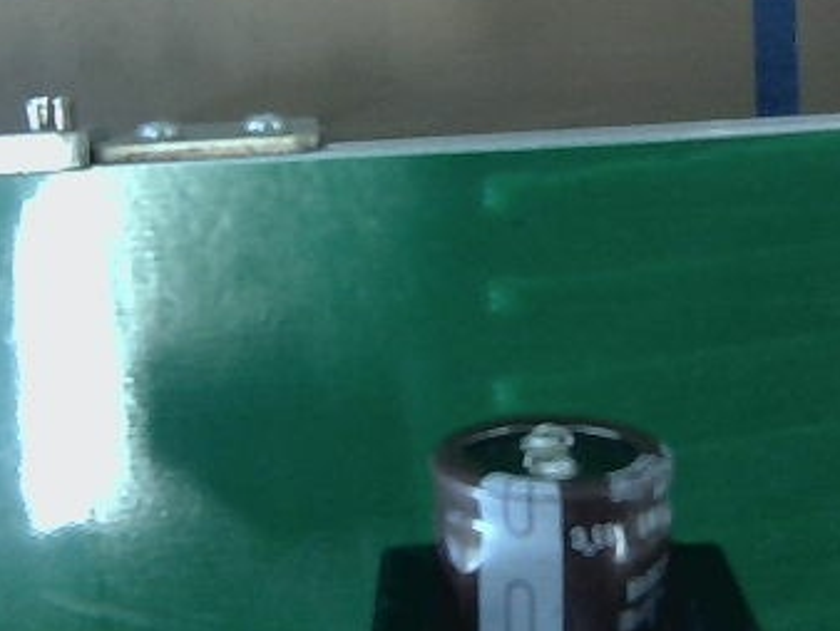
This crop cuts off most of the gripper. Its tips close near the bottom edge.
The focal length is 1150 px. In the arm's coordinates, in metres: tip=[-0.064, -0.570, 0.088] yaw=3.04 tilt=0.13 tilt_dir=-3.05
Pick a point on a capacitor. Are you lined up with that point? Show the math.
Capacitor: pixel (555, 510)
Where the gripper would land: (548, 617)
Gap right in the picture ≈ -0.005 m
Gap up in the picture ≈ 0.025 m
Picture right, in the arm's axes = (cos(yaw), sin(yaw)) = (cos(3.04), sin(3.04)) = (-0.995, 0.101)
Picture up, in the arm's axes = (-sin(yaw), cos(yaw)) = (-0.101, -0.995)
Move = gap right × picture right + gap up × picture up = -0.005 × (-0.995, 0.101) + 0.025 × (-0.101, -0.995) = (0.002, -0.025) m
Goal = tip + move = (-0.064, -0.570) + (0.002, -0.025) = (-0.062, -0.595) m
Length of the move = √(0.002² + (-0.025)²) = 0.025 m
Lined up (within 0.02 m)? 0.025 ≥ 0.02, so no
